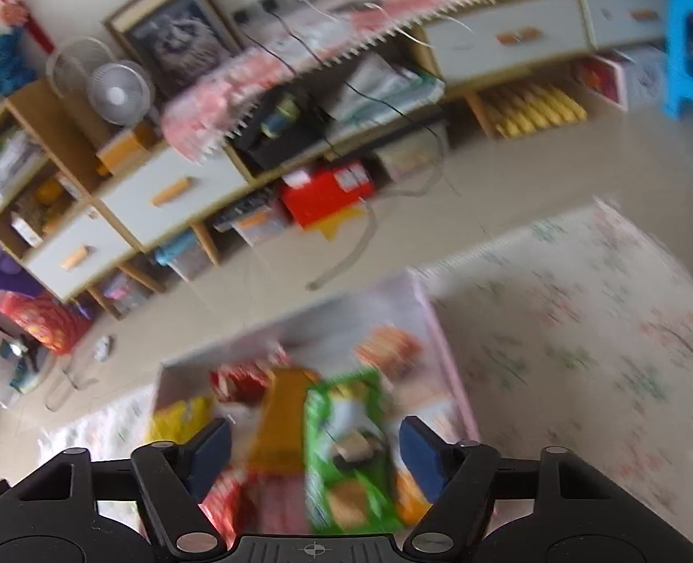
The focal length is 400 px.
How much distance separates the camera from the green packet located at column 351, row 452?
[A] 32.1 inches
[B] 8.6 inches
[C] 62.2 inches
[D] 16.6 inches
[B]
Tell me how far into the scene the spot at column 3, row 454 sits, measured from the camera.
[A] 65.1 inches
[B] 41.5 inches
[B]
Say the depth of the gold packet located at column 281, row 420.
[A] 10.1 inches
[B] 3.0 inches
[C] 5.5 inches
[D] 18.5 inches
[A]
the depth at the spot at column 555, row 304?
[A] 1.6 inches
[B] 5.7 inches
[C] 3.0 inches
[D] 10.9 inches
[D]
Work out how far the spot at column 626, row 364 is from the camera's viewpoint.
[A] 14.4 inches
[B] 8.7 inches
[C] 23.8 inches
[B]
